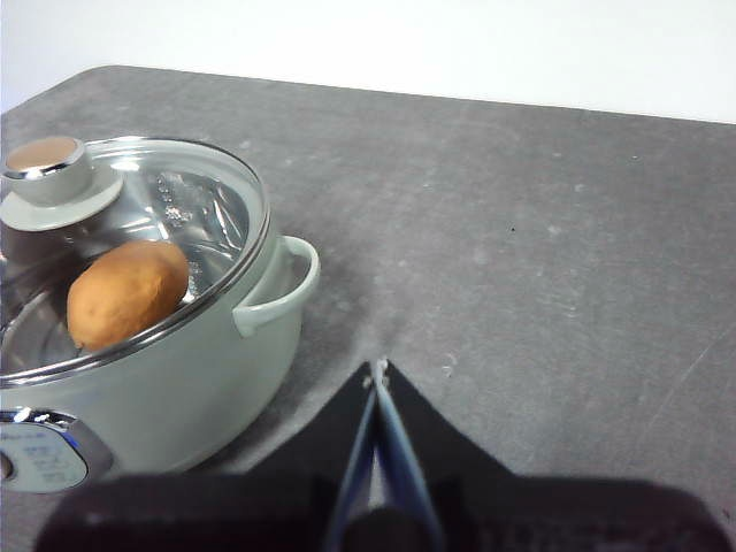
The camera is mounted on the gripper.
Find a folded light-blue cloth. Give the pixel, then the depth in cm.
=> Can't see any folded light-blue cloth
